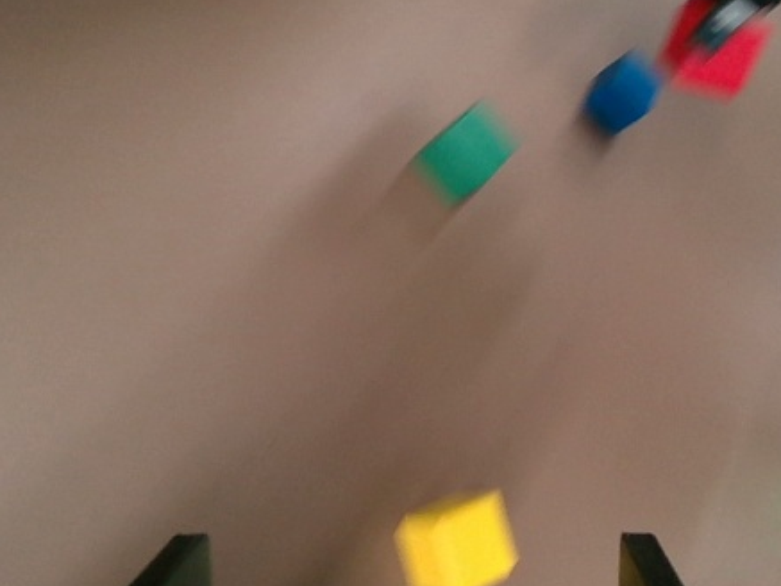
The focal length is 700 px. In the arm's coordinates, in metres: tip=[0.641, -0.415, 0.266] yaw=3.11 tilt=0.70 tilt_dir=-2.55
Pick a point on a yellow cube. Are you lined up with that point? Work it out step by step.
Yellow cube: pixel (456, 547)
Where the gripper would land if lowered vertically: (165, 523)
Error right in the image ≈ 0.160 m
Error up in the image ≈ -0.018 m
Image right, in the arm's axes = (cos(yaw), sin(yaw)) = (cos(3.11), sin(3.11)) = (-1.000, 0.032)
Image up, in the arm's axes = (-sin(yaw), cos(yaw)) = (-0.032, -1.000)
Move = error right × image right + error up × image up = 0.160 × (-1.000, 0.032) + (-0.018) × (-0.032, -1.000) = (-0.159, 0.023) m
Target = tip + move = (0.641, -0.415) + (-0.159, 0.023) = (0.482, -0.392) m
Distance to move = √((-0.159)² + 0.023²) = 0.161 m
Lined up (within 0.02 m)? 0.161 ≥ 0.02, so no
